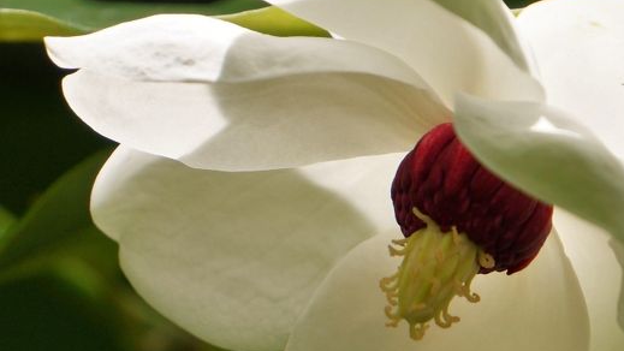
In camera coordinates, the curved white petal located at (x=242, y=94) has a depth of 22.5 centimeters.
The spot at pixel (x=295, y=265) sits 24.4 centimeters from the camera.
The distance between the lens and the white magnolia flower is 23.3 centimeters.
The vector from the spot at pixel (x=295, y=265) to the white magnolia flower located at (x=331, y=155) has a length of 1.7 centimeters.
